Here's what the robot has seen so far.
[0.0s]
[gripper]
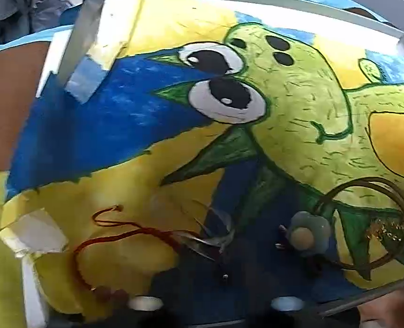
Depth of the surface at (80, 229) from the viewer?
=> 131 mm
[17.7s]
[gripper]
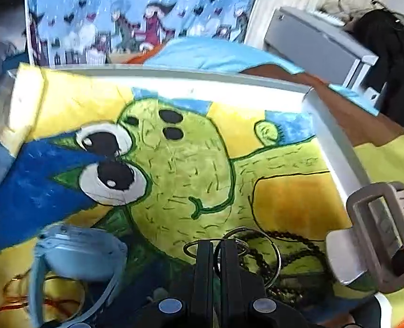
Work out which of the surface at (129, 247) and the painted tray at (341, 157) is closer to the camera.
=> the surface at (129, 247)
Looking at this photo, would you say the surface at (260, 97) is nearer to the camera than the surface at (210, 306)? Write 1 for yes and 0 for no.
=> 0
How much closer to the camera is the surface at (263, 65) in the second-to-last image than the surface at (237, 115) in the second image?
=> 89 mm
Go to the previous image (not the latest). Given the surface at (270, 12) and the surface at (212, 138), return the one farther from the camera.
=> the surface at (270, 12)
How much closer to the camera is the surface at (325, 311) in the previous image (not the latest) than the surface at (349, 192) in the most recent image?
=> 177 mm
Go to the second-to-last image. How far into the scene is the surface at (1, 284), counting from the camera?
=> 113 mm
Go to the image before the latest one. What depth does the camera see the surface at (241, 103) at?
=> 199 mm
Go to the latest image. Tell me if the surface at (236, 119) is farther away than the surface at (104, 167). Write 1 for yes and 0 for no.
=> 1
